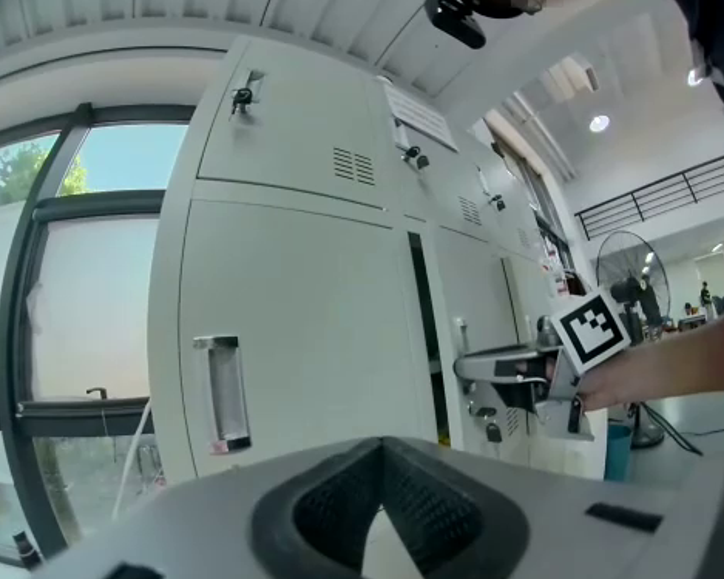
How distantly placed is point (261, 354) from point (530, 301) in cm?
59.9

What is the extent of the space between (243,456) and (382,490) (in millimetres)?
156

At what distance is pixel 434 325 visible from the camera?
1.080ft

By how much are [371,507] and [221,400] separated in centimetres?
16.4

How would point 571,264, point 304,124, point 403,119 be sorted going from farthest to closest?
point 571,264 > point 403,119 > point 304,124

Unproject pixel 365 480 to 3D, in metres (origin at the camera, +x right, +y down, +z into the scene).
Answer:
(0.000, 0.081, 0.079)

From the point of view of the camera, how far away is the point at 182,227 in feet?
0.678

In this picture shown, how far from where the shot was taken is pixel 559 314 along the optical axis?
0.181 m

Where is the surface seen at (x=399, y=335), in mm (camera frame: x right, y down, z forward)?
(47, 59, 291)

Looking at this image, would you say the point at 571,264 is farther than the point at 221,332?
Yes

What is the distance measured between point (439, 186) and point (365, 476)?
494mm

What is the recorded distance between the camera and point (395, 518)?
7.3 centimetres

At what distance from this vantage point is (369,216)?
32.8cm

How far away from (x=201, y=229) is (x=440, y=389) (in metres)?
0.357

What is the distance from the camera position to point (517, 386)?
23.6 cm

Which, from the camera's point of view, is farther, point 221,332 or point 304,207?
point 304,207

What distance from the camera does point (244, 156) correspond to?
263mm

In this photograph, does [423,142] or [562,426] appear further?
[423,142]

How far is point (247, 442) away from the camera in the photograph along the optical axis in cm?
17.4

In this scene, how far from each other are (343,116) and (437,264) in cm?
30.9

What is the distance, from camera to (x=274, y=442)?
0.607 feet

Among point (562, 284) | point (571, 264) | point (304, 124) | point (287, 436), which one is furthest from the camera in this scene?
point (571, 264)

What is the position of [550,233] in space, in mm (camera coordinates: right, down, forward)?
(3329, -1112, 3457)
